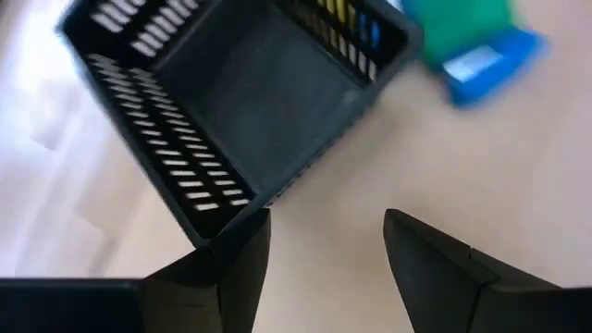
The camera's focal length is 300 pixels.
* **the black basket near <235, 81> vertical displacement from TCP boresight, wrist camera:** Up by 0.043 m.
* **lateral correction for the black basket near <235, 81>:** Left by 0.049 m.
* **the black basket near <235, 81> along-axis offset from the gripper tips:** 0.093 m.
